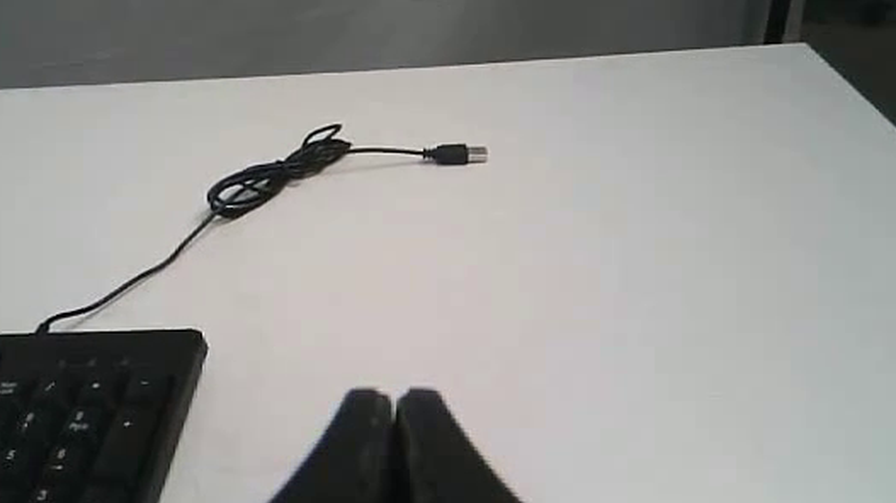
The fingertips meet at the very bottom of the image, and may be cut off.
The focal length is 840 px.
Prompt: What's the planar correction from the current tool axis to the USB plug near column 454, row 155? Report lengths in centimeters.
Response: right: 4.7 centimeters / down: 4.4 centimeters

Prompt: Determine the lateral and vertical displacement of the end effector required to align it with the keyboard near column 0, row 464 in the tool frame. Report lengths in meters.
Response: left: 0.133 meters / down: 0.098 meters

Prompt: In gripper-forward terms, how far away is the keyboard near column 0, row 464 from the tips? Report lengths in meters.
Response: about 0.154 meters

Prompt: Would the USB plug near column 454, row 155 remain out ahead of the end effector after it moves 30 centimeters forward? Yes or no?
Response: yes

